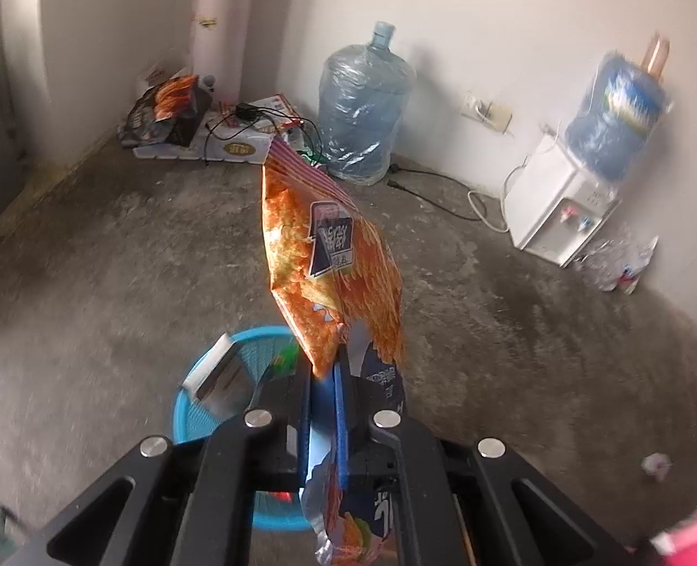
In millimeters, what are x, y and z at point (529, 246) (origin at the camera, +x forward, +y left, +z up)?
(1068, -646, 123)

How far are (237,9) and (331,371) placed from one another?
42.17 inches

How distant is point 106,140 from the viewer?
86.0cm

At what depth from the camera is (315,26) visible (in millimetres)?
858

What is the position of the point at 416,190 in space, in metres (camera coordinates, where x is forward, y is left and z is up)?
(1.083, -0.232, 0.307)

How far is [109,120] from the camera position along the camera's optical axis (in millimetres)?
830

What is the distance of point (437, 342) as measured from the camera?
0.742 m

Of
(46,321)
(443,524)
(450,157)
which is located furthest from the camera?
(450,157)

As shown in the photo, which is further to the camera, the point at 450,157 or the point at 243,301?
the point at 450,157

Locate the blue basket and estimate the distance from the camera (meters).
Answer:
(191, 411), 0.338 meters

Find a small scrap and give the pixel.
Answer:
(656, 463)

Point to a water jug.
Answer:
[363,110]

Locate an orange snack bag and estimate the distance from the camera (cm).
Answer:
(330, 264), 11.9 cm

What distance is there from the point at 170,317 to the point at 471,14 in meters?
1.168

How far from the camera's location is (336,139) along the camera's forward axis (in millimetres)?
935

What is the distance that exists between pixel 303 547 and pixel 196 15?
1.315m

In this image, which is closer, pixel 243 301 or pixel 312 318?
pixel 312 318

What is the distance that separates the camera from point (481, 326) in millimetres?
808

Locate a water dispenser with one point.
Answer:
[560, 203]

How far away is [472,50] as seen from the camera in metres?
0.826

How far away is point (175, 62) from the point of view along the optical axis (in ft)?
3.098

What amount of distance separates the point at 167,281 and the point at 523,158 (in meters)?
1.210
